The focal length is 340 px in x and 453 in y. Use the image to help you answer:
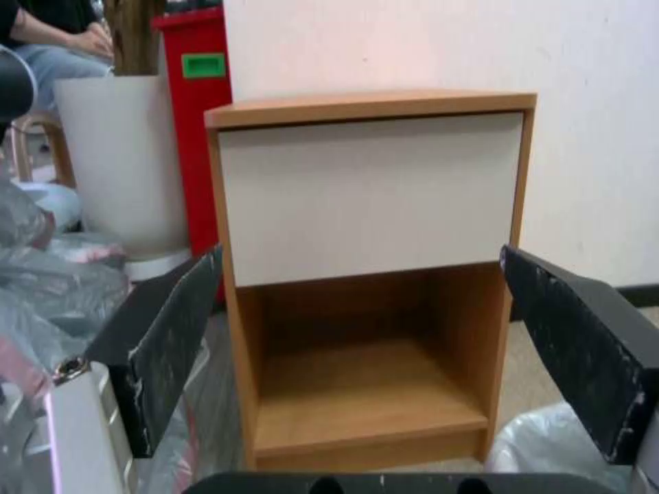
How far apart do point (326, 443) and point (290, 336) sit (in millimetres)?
246

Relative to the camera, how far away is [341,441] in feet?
1.71

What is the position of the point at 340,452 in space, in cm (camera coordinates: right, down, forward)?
(1.6, 24.8, 53.9)

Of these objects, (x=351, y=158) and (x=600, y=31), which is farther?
(x=600, y=31)

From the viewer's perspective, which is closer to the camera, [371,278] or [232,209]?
[232,209]

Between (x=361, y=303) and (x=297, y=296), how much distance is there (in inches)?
6.03

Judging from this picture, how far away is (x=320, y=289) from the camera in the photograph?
0.79 meters

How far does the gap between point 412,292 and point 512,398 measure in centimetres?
26.3

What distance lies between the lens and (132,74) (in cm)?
98.4

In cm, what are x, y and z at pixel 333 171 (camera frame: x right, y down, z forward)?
(0.4, -6.6, 39.2)

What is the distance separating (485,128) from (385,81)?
32.6 cm

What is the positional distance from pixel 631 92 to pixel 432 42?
0.45 metres

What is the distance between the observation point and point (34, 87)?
1.03 metres

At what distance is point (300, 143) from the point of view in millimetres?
378

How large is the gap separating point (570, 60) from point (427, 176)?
52.5 centimetres

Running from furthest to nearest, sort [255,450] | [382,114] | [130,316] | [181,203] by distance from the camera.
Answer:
[181,203] → [255,450] → [382,114] → [130,316]

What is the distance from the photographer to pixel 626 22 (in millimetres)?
672

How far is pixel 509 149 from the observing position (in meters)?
0.40

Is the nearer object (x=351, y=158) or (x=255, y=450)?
(x=351, y=158)

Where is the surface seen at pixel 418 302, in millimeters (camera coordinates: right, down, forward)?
(214, 99, 812)

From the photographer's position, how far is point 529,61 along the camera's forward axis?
68.1cm

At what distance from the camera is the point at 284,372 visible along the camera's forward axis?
2.114 feet

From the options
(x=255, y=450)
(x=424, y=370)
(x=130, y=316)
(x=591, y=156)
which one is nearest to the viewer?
(x=130, y=316)
